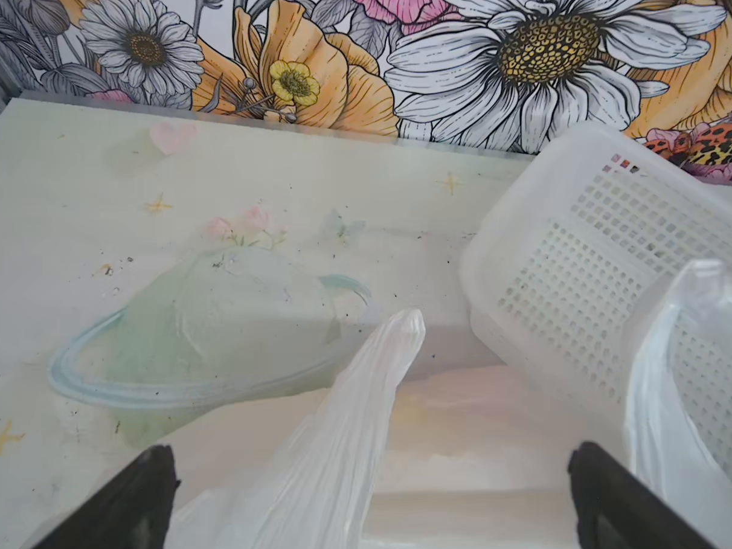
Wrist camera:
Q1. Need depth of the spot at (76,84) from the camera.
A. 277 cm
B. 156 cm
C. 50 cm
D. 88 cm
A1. C. 50 cm

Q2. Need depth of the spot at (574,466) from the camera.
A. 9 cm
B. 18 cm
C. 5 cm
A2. A. 9 cm

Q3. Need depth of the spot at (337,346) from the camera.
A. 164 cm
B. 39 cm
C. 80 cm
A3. B. 39 cm

